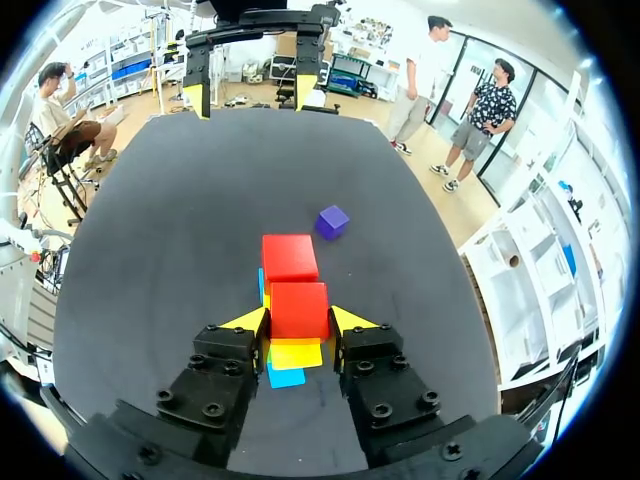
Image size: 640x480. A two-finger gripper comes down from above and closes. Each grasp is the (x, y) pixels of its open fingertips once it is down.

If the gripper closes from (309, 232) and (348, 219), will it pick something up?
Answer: Yes

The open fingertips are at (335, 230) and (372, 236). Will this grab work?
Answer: No

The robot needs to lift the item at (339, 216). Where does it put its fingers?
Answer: [[310, 222], [349, 230]]

